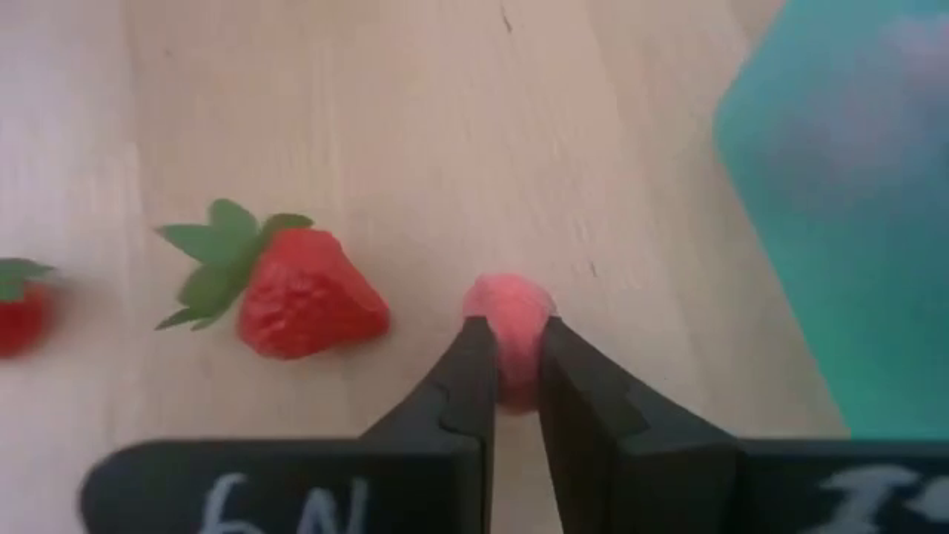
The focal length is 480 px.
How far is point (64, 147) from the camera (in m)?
0.136
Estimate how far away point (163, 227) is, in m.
0.131
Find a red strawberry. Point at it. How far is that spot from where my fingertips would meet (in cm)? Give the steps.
Where the fingertips would meet: pixel (521, 347), depth ≈ 10.9 cm
Red strawberry: pixel (315, 309), depth ≈ 10.3 cm
Ahead = object depth - fingertip depth = 10.3 - 10.9 = -0.6 cm
Right of the fingertips ≈ -4.5 cm
Down from the fingertips ≈ -0.9 cm
Straight-line distance = sqrt(ahead^2 + right^2 + down^2) = sqrt((-0.6)^2 + (-4.5)^2 + (-0.9)^2) = 4.6 cm
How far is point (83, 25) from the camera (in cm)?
14.4
